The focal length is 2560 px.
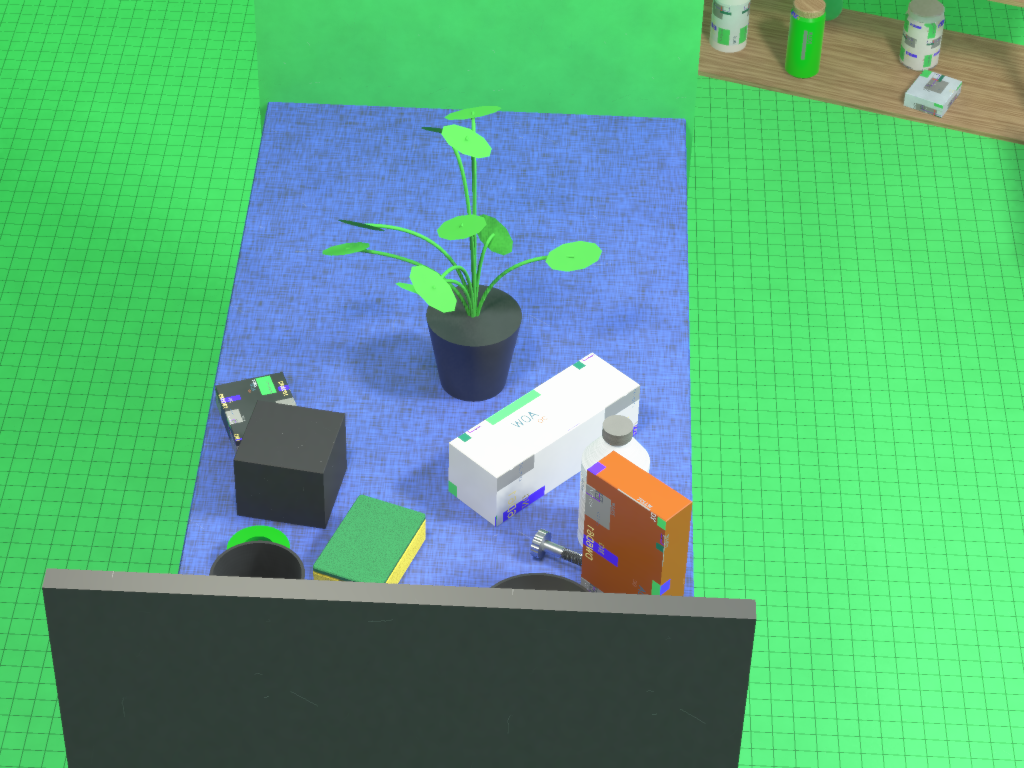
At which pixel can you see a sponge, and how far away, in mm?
[372,543], 2517 mm

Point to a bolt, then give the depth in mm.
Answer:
(552,548), 2540 mm

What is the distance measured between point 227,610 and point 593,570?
636mm

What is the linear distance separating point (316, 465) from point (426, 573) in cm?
15.2

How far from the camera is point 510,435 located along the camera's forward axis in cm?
258.7

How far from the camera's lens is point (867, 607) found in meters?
3.539

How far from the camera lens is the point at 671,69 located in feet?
10.074

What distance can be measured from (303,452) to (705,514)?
4.022 feet

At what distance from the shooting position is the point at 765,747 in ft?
10.982

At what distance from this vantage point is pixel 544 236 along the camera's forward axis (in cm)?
294.0

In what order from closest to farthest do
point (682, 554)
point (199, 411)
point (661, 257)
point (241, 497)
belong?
point (682, 554)
point (241, 497)
point (661, 257)
point (199, 411)

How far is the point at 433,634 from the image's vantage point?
1919 millimetres

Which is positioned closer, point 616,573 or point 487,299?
point 616,573

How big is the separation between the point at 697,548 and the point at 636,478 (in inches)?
48.88

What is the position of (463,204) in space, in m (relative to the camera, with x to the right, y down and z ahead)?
(-0.056, -0.209, 2.982)

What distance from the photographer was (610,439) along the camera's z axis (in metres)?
2.475

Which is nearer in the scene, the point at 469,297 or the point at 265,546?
the point at 265,546

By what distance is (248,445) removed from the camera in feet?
8.380

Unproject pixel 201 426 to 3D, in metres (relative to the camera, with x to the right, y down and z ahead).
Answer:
(-0.458, 0.063, 3.784)
